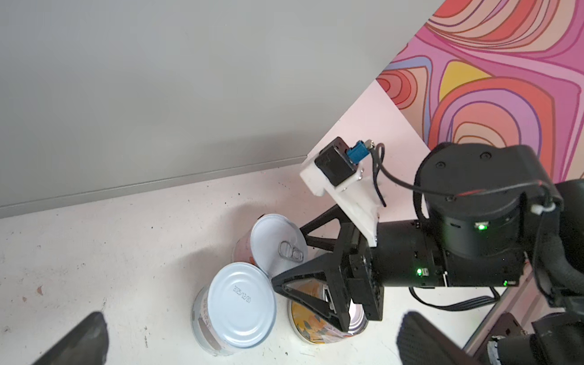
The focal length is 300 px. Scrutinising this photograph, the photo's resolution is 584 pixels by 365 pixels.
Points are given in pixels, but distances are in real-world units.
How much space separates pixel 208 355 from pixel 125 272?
0.120 metres

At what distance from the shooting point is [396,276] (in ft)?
0.947

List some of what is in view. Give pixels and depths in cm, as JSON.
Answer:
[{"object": "pale can", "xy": [240, 305], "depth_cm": 30.0}]

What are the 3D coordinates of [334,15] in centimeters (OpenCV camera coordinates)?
(3.6, -13.7, 25.8)

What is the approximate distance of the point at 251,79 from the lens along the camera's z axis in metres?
0.278

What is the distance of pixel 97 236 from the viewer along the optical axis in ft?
1.012

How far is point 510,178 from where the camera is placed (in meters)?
0.209

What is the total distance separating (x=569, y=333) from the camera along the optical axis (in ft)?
1.423

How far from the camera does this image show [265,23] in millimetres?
229

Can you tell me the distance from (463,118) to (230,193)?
0.634m

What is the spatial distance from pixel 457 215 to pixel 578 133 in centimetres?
62.6

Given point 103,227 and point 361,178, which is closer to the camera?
point 361,178

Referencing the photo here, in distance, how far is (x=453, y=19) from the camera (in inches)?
29.26

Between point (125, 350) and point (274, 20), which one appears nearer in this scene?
point (274, 20)

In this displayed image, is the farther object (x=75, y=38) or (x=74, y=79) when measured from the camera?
(x=74, y=79)

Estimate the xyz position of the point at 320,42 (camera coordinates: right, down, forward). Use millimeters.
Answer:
(26, -125, 281)

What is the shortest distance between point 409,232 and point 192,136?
230 millimetres

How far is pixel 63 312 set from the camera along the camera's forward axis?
26.6cm
